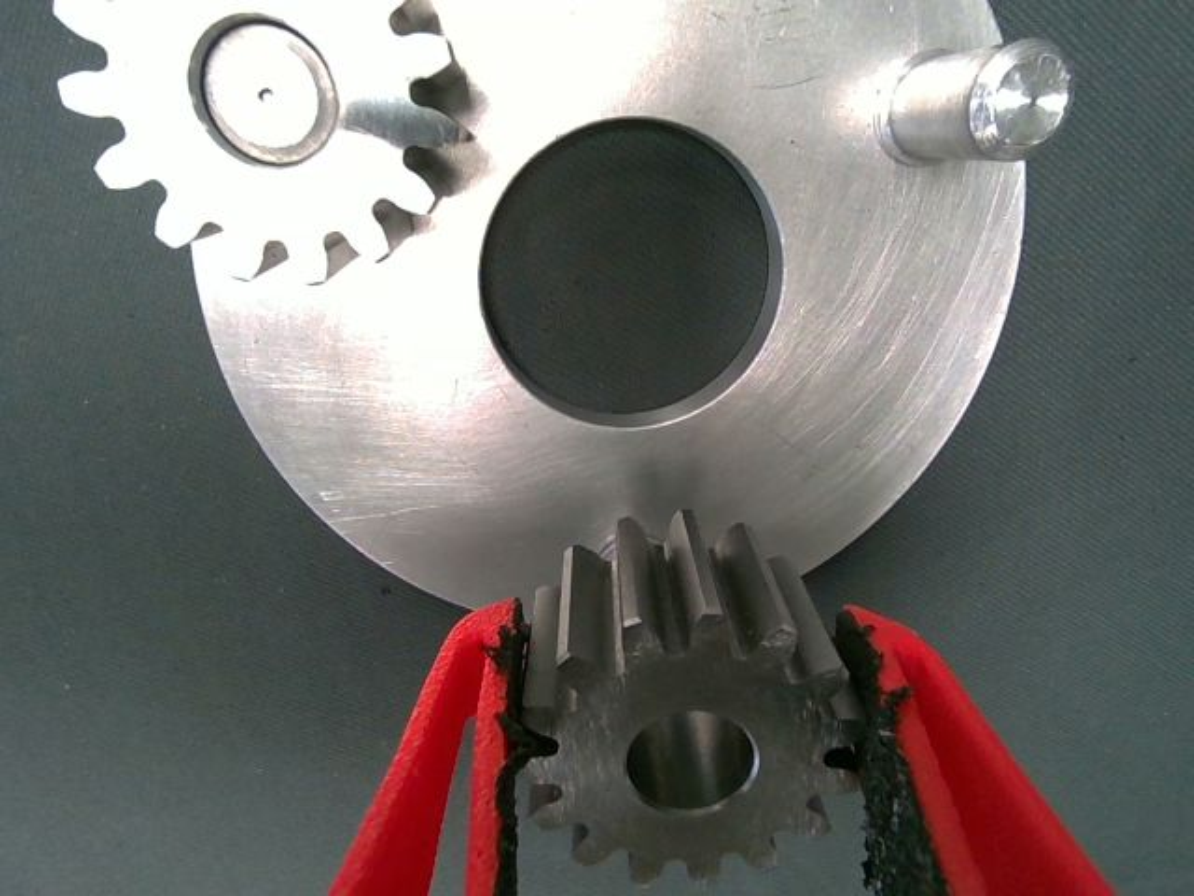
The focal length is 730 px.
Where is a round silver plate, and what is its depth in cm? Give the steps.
Location: (375, 387)
Endpoints: (204, 303), (1006, 303)
Apparent span = 1006 − 204 = 802 px
Physical span ≈ 13.7 cm
Depth = focal length × physical span / apparent span = 730 × 13.7 / 802 = 12.5 cm
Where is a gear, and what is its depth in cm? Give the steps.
Location: (271, 112)
Endpoints: (120, 141), (448, 141)
Apparent span = 448 − 120 = 328 px
Physical span ≈ 3.7 cm
Depth = focal length × physical span / apparent span = 730 × 3.7 / 328 = 8.2 cm
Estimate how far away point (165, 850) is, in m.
0.162
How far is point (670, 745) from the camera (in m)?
0.091
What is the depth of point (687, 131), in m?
0.118
